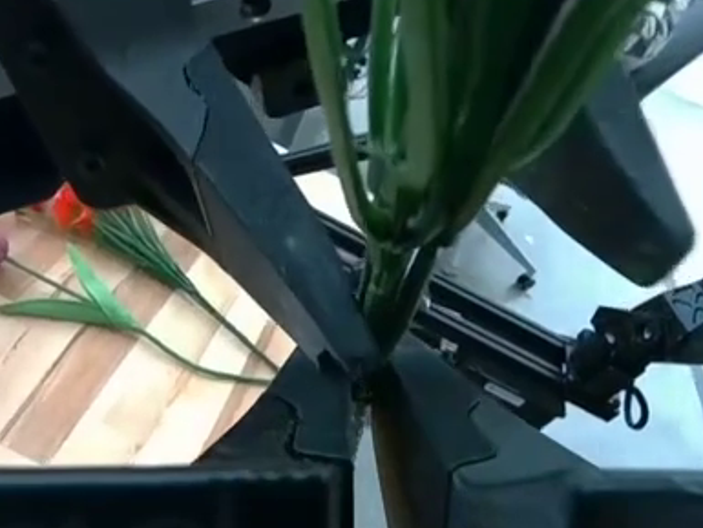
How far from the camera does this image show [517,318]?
2.279 feet

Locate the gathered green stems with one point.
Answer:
(413,152)

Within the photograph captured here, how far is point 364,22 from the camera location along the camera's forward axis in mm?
136

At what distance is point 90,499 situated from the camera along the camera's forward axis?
3.5 cm

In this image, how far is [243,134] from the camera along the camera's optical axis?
93mm

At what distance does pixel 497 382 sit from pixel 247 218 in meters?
0.606

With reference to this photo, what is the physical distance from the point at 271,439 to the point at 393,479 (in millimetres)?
26

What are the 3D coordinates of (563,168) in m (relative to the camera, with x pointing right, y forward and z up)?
(0.037, 0.107, 0.017)

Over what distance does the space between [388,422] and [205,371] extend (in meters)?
0.434

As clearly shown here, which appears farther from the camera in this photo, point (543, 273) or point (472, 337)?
point (543, 273)

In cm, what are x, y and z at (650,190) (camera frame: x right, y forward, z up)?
(4.8, 9.8, 1.2)

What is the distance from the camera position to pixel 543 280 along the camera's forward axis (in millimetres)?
2512

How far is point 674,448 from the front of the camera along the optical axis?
2.121 m

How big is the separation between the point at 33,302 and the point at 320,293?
17.73 inches

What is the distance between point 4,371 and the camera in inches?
16.47

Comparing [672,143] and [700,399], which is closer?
[700,399]

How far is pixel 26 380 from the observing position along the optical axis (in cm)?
42.2

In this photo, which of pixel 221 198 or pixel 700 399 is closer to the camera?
pixel 221 198
